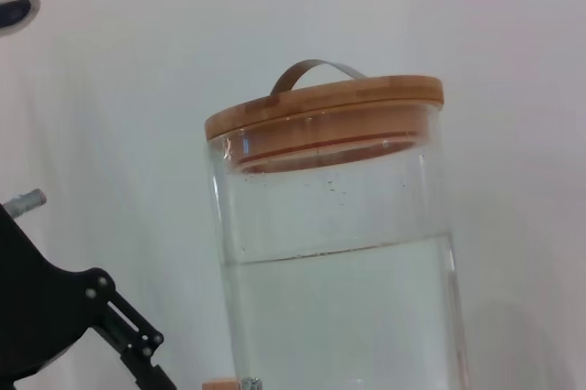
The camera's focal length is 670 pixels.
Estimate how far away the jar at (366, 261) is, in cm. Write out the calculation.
Real span ≈ 14.2 cm
Edge pixels: (223, 274), (452, 254)
Span in pixels = √((452 − 223)² + (274 − 254)²) = 230 px
Depth = focal length × real span ÷ span in pixels = 670 × 14.2 ÷ 230 = 41.4 cm
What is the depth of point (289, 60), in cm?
69.2
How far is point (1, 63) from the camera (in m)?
1.43
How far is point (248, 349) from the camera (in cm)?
42.2
